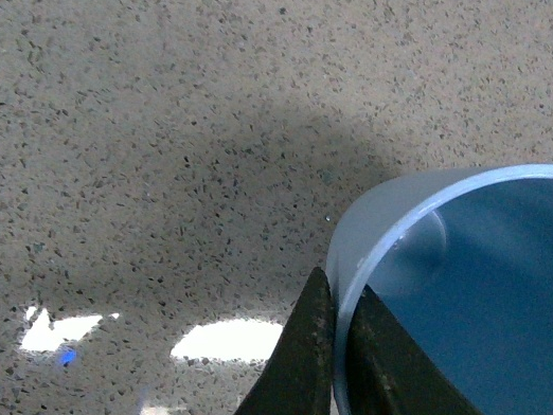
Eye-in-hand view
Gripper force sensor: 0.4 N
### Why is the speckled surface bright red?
The speckled surface isn't red; it is grey.

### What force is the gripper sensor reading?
The gripper force sensor reads 0.4 N.

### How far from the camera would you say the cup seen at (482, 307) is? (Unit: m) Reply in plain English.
Looking through the camera, the cup seen at (482, 307) is about 0.148 m away.

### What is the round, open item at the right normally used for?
It is a cup, normally used for holding drinks.

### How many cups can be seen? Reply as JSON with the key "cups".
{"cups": 1}

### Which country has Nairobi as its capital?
Kenya

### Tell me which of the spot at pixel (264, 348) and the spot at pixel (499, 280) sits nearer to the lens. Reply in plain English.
Between the spot at pixel (264, 348) and the spot at pixel (499, 280), the one that comes first in depth is the spot at pixel (499, 280).

